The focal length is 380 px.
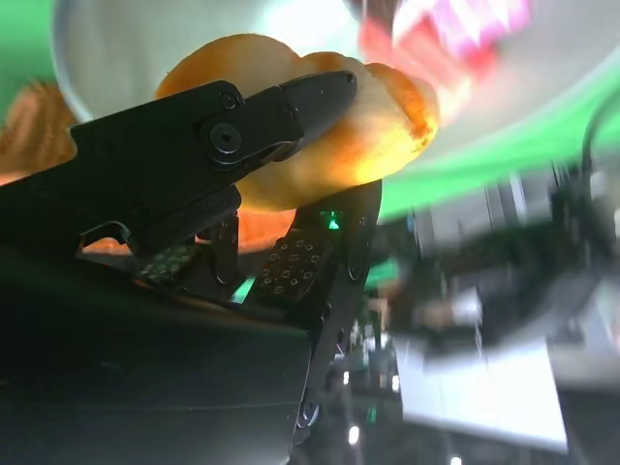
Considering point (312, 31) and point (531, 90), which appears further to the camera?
point (312, 31)

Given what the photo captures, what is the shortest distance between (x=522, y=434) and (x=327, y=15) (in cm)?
260.5

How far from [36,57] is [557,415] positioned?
259.0 cm

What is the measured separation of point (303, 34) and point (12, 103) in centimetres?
20.7

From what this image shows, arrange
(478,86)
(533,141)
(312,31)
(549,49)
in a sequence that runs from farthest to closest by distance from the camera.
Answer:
(533,141)
(312,31)
(478,86)
(549,49)

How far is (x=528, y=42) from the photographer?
0.159m

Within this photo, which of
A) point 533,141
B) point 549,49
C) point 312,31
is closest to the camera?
point 549,49

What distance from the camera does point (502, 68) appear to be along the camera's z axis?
6.84 inches

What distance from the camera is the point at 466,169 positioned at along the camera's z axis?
538 mm

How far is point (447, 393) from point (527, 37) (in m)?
2.745

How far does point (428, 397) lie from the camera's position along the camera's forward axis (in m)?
2.618

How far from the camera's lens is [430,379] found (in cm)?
261.6

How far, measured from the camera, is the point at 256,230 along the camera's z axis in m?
0.477

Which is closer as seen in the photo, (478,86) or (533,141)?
(478,86)

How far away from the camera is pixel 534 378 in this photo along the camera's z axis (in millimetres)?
2129

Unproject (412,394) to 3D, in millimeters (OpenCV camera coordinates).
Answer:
(707, 1191, 2727)

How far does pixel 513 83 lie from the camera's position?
17.0 cm

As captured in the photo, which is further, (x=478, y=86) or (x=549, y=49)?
(x=478, y=86)

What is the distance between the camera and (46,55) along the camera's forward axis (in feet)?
0.721

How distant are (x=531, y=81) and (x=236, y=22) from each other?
0.512 ft

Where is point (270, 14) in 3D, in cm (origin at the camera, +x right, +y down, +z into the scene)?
(-2.5, -12.3, 21.2)

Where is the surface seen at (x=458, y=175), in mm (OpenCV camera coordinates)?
(216, -83, 564)
